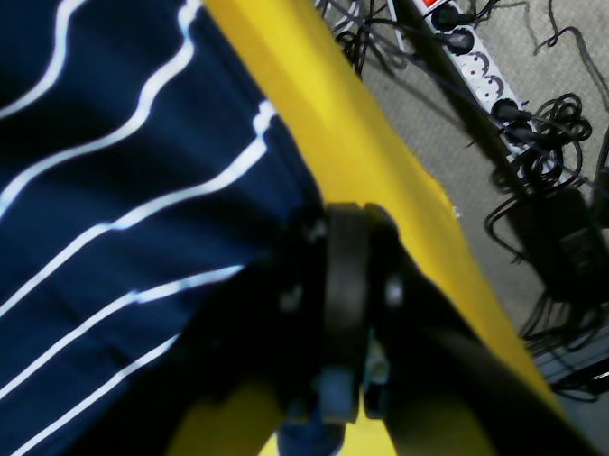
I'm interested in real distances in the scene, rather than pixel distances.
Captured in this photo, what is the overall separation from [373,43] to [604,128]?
426mm

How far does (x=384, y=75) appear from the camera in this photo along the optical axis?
33.36 inches

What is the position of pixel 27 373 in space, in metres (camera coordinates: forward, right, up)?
(0.213, -0.118, -0.063)

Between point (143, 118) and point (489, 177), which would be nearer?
point (143, 118)

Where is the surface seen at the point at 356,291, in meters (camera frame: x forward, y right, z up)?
(0.094, 0.010, -0.012)

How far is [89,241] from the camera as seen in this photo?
0.181 meters

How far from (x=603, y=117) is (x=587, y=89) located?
0.186 feet

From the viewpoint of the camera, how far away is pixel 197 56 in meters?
0.145

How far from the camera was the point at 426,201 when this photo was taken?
0.610ft

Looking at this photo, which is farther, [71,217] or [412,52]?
[412,52]

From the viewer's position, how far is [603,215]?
82.8cm

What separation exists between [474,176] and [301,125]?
782mm

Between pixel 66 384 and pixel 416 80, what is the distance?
76.5cm

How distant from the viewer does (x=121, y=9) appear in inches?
5.89

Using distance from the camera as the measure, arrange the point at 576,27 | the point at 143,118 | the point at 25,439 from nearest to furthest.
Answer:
the point at 143,118 → the point at 25,439 → the point at 576,27

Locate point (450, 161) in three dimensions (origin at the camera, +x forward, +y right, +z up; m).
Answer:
(0.880, 0.265, 0.119)

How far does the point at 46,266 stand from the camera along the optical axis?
19.1 centimetres

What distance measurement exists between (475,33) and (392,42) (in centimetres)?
13.6

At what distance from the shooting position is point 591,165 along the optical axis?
0.845 m

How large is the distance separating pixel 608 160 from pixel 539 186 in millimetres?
136

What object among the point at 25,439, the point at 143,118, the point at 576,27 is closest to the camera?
the point at 143,118

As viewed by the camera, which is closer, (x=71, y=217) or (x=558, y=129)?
(x=71, y=217)

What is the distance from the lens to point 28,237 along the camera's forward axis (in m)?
0.189
